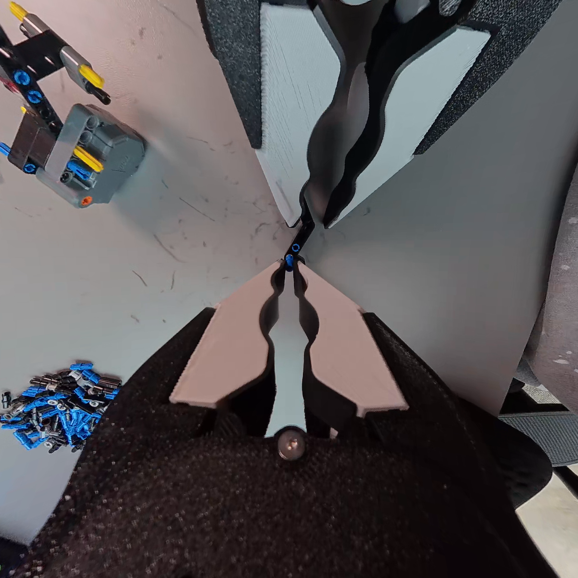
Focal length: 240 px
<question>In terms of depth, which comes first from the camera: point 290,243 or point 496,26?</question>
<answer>point 496,26</answer>
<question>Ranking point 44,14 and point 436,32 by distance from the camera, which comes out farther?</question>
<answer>point 44,14</answer>
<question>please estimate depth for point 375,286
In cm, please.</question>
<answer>18.1 cm</answer>
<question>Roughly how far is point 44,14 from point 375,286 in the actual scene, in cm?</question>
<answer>25.1 cm</answer>
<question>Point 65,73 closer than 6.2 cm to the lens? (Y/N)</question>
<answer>N</answer>
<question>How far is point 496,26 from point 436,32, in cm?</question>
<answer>1.6 cm</answer>
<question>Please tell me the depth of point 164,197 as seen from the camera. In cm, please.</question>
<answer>16.3 cm</answer>
